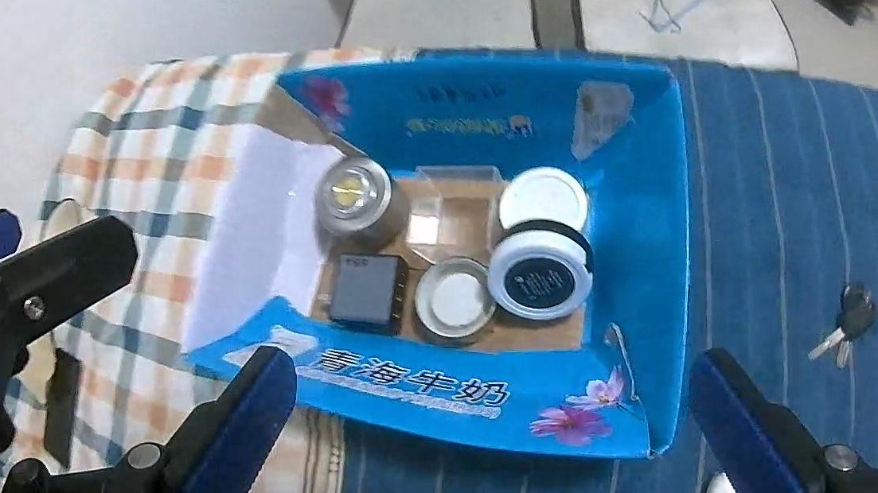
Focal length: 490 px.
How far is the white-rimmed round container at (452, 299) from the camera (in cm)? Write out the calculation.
True size ≈ 6.7 cm
Edge pixels: (444, 259), (463, 343)
Size in the image = sqrt((463 - 444)^2 + (343 - 259)^2) = 86 px
Depth = focal length * true size / size in the image = 490 * 6.7 / 86 = 38.2 cm
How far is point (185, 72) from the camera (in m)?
0.567
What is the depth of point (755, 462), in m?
0.075
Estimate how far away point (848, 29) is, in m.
1.238
